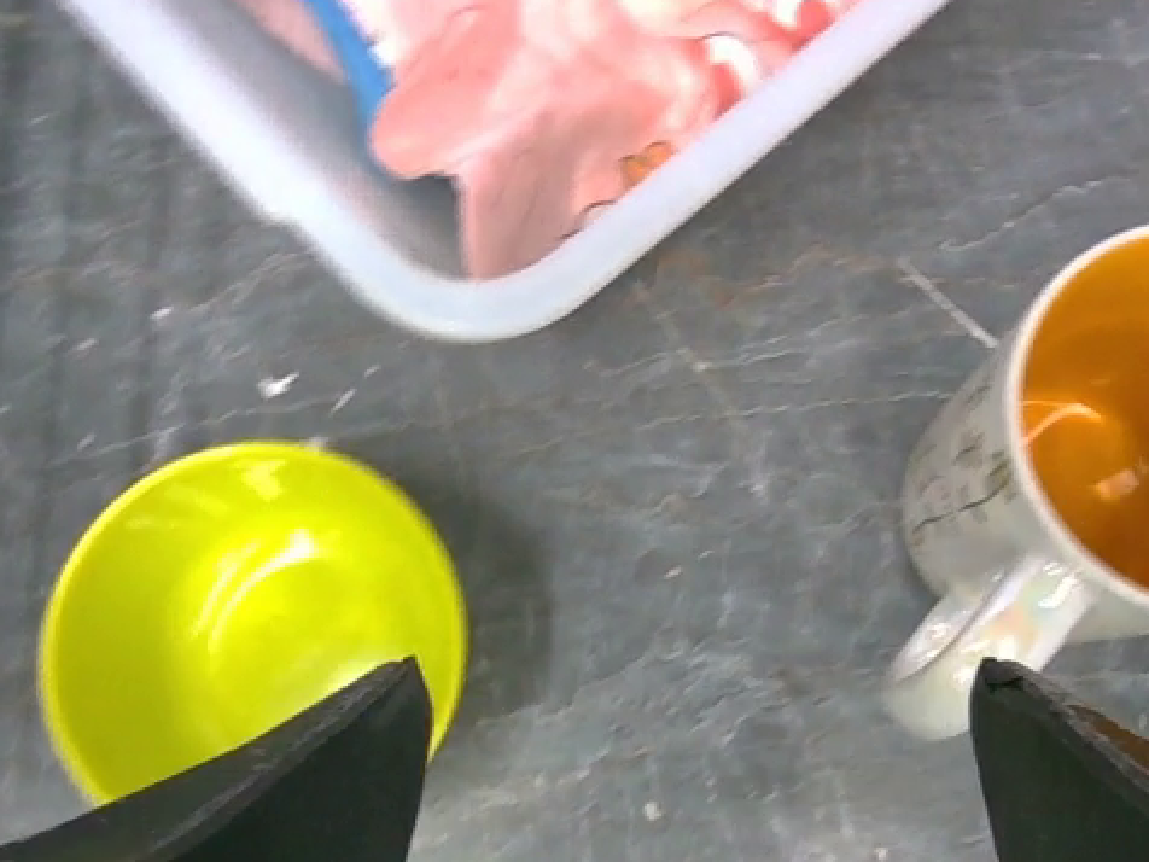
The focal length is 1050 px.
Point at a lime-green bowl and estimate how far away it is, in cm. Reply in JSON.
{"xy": [257, 580], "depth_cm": 32.2}
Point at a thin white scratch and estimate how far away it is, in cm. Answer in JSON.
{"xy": [916, 278], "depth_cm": 34.9}
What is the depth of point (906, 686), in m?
0.246
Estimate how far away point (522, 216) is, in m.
0.289
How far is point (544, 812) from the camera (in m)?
0.325
